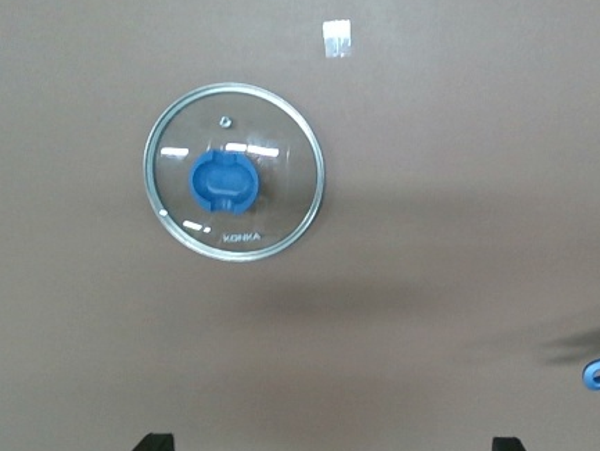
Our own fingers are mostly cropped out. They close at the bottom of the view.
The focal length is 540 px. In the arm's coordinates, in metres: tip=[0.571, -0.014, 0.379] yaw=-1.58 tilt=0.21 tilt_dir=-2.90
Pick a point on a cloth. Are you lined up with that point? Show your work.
Cloth: pixel (334, 39)
Where the gripper would land: (338, 195)
Error right in the picture ≈ 0.002 m
Error up in the picture ≈ 0.147 m
Picture right, in the arm's axes = (cos(yaw), sin(yaw)) = (cos(-1.58), sin(-1.58)) = (-0.009, -1.000)
Picture up, in the arm's axes = (-sin(yaw), cos(yaw)) = (1.000, -0.009)
Move = error right * picture right + error up * picture up = 0.002 * (-0.009, -1.000) + 0.147 * (1.000, -0.009) = (0.147, -0.003) m
Goal = tip + move = (0.571, -0.014) + (0.147, -0.003) = (0.718, -0.017) m
Length of the move = sqrt(0.147^2 + (-0.003)^2) = 0.147 m
Lined up (within 0.02 m)? 0.147 >= 0.02, so no
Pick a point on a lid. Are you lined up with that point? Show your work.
Lid: pixel (234, 172)
Where the gripper would land: (338, 195)
Error right in the picture ≈ -0.089 m
Error up in the picture ≈ 0.034 m
Picture right, in the arm's axes = (cos(yaw), sin(yaw)) = (cos(-1.58), sin(-1.58)) = (-0.009, -1.000)
Picture up, in the arm's axes = (-sin(yaw), cos(yaw)) = (1.000, -0.009)
Move = error right * picture right + error up * picture up = -0.089 * (-0.009, -1.000) + 0.034 * (1.000, -0.009) = (0.035, 0.089) m
Goal = tip + move = (0.571, -0.014) + (0.035, 0.089) = (0.606, 0.075) m
Length of the move = sqrt(0.035^2 + 0.089^2) = 0.096 m
Lined up (within 0.02 m)? 0.096 >= 0.02, so no
